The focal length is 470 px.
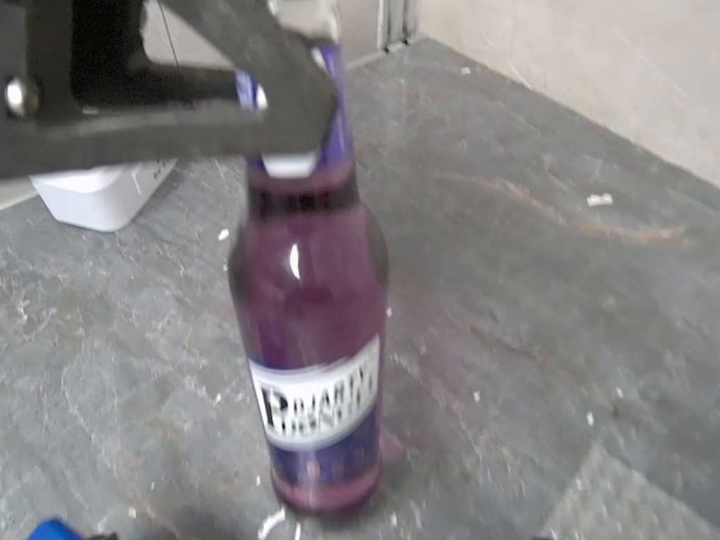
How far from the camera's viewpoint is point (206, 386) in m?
0.269

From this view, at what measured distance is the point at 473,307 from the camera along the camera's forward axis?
301 millimetres

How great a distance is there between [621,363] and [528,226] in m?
0.111

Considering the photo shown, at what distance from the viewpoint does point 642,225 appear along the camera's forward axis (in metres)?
0.345

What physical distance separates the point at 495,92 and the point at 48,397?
0.442 meters

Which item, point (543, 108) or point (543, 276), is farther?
point (543, 108)

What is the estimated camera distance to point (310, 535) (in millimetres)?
216

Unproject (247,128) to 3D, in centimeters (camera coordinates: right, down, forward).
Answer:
(-2.5, -2.8, 10.0)

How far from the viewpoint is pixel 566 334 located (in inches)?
11.27

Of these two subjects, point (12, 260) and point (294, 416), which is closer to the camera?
point (294, 416)

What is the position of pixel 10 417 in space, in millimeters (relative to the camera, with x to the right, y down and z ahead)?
(-208, 82, 260)

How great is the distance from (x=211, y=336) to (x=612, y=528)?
0.234 meters

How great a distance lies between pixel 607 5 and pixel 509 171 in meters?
0.147

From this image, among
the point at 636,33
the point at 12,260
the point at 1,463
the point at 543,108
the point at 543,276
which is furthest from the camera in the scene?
the point at 543,108

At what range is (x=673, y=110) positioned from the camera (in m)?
0.385

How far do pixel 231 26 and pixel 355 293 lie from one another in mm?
68

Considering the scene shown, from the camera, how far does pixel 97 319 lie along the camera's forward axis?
0.305 m

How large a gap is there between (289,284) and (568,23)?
1.376ft

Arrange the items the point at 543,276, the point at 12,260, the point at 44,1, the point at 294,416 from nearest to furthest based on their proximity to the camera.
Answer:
the point at 44,1 < the point at 294,416 < the point at 543,276 < the point at 12,260

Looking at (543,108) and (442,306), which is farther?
(543,108)

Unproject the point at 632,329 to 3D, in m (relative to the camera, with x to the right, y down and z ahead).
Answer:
(0.160, 0.034, 0.288)

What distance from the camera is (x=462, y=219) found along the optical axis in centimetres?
35.4

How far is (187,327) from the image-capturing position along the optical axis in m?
0.298
